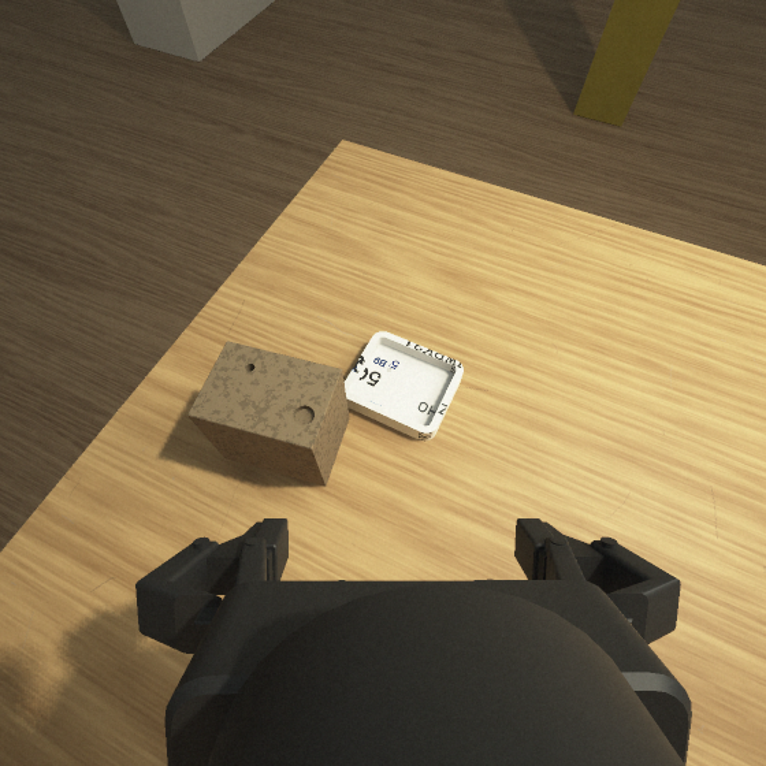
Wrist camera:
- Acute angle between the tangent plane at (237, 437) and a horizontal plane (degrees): 90
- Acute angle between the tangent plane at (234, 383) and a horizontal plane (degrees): 0
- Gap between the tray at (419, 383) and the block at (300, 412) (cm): 0.8
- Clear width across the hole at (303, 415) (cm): 1.3
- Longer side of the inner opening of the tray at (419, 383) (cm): 6.7
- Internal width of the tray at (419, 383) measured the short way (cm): 5.6
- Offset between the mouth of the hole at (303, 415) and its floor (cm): 0.4
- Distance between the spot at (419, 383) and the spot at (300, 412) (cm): 11.6
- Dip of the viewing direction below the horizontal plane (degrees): 61
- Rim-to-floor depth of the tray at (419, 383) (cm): 1.0
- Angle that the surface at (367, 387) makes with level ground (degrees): 0
